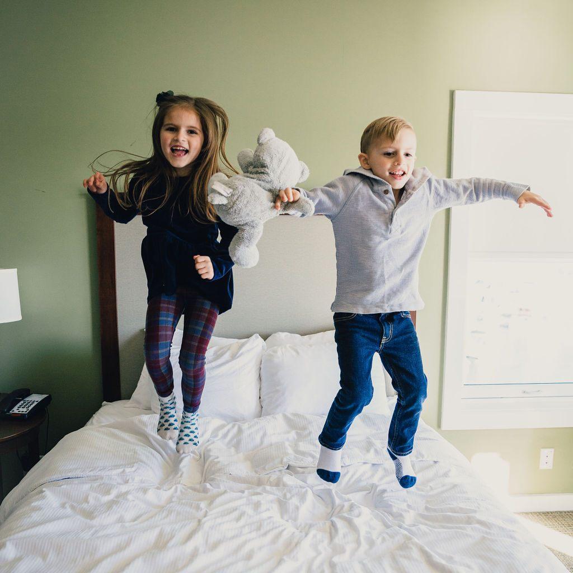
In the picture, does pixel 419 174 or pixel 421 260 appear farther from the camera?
pixel 421 260

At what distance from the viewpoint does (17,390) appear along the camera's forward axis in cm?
245

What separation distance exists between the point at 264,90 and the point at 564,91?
1.79 metres

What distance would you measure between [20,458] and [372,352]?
2023mm

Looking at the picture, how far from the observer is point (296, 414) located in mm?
2176

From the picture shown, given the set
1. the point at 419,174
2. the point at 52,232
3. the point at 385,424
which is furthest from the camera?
the point at 52,232

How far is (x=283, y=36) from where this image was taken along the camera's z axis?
8.31ft

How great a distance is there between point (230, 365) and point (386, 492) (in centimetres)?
99

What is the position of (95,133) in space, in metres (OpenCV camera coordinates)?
(-1.05, -0.84, 2.51)

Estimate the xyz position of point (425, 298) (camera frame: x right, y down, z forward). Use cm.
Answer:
(84, 7, 276)

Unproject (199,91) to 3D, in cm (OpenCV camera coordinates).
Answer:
(-48, -108, 253)

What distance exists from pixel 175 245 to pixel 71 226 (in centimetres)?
140

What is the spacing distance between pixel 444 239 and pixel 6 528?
2486 millimetres

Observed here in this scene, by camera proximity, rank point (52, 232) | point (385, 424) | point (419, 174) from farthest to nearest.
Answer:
point (52, 232) > point (385, 424) > point (419, 174)

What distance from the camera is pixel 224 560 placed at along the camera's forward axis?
1285 mm

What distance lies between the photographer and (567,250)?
2.83 metres

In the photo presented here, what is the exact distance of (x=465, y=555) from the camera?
1335mm

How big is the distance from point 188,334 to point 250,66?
1.71 metres

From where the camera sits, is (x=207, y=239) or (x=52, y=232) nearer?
(x=207, y=239)

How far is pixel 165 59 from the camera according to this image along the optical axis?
98.0 inches

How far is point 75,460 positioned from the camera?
1.77 metres

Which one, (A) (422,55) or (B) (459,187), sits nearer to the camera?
(B) (459,187)

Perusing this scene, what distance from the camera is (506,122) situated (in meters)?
2.72
